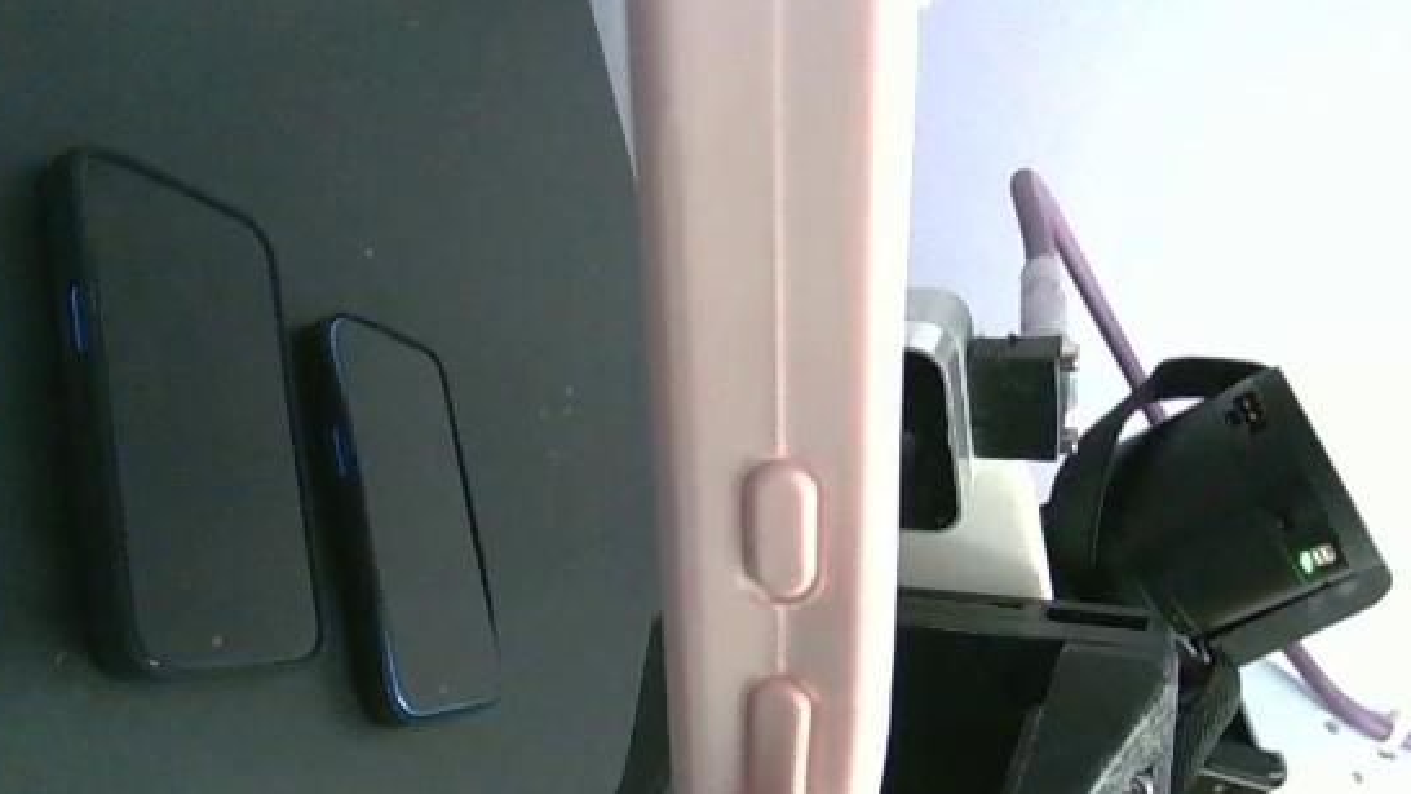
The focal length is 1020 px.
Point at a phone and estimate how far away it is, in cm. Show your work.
Pixel: (189, 487)
Edge pixels: (152, 169), (210, 667)
Size in the image = sqrt((210 - 152)**2 + (667 - 169)**2) = 501 px
True size ~ 14.6 cm
Distance = focal length * true size / size in the image = 1020 * 14.6 / 501 = 29.7 cm
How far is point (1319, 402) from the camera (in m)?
0.729
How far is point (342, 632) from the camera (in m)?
0.343
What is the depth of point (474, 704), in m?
0.391
